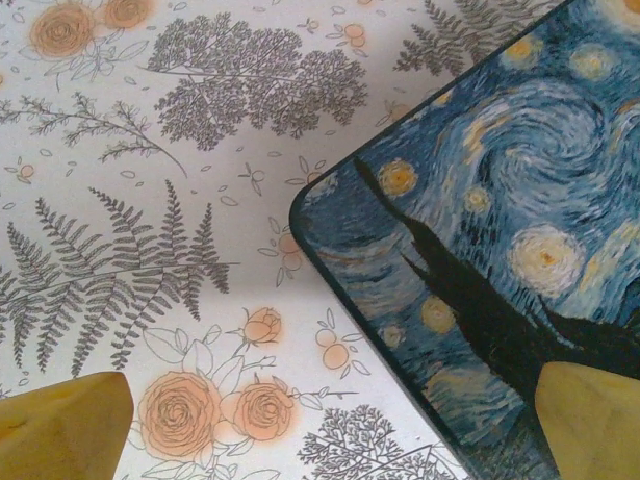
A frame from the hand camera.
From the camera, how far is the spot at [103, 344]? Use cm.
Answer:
about 20.5 centimeters
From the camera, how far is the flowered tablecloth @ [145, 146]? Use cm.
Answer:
about 23.0 centimeters
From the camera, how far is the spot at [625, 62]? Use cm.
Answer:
about 14.2 centimeters
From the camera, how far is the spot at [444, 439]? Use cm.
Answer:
about 11.9 centimeters
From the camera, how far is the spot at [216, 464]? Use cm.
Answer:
about 19.0 centimeters
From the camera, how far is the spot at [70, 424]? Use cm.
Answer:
about 7.5 centimeters
